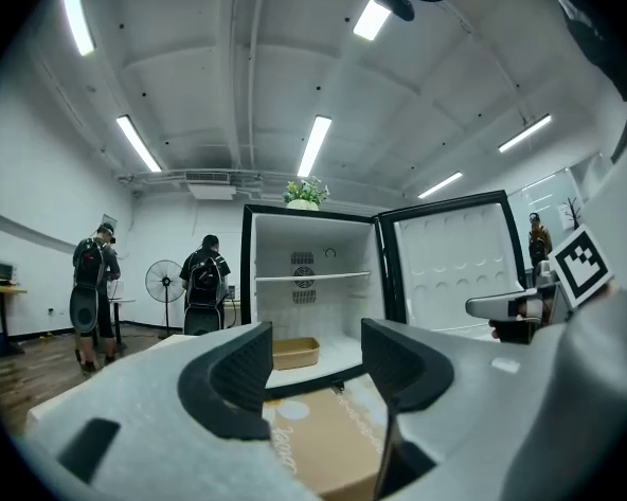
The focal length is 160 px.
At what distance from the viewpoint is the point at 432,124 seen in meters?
2.150

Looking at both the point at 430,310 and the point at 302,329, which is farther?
the point at 302,329

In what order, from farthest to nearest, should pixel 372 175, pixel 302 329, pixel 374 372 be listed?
pixel 372 175 > pixel 302 329 > pixel 374 372

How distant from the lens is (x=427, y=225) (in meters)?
0.404

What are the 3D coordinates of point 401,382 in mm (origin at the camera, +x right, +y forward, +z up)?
(38, 53, -58)

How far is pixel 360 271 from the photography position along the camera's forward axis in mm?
556

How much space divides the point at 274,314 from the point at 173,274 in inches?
128.34

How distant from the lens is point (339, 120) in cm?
227.9

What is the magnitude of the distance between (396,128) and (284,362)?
3.719m

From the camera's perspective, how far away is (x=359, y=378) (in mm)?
371

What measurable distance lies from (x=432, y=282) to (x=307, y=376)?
41.3 centimetres

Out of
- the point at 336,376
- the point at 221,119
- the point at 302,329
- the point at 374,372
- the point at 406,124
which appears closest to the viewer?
the point at 374,372

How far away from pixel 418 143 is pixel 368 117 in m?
1.422

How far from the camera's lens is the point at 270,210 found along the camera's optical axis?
15.45 inches

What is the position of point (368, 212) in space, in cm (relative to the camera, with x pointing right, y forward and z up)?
(141.2, 394.7, 98.5)

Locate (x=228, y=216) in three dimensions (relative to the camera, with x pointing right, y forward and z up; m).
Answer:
(-1.910, 3.283, 0.754)

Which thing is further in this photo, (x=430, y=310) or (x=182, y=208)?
(x=182, y=208)

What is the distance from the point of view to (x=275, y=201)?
334.1 centimetres

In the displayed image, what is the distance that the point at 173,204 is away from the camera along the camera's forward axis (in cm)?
292.0

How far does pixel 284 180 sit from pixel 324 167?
40.73 inches

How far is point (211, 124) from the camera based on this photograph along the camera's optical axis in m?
1.894

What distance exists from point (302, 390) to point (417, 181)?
5.376 meters

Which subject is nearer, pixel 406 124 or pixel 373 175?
pixel 406 124
